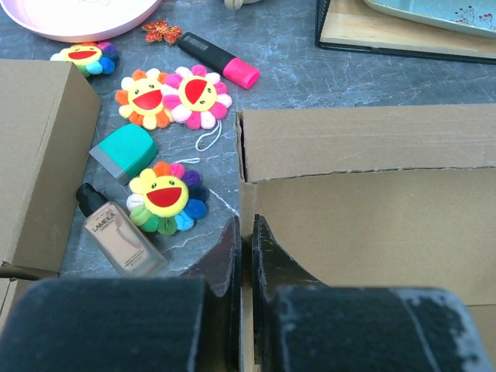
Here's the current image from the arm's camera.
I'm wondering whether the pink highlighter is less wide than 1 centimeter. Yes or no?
No.
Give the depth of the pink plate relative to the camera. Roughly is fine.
37 centimeters.
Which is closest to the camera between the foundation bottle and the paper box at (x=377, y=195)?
The paper box.
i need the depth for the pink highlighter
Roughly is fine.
34 centimeters.
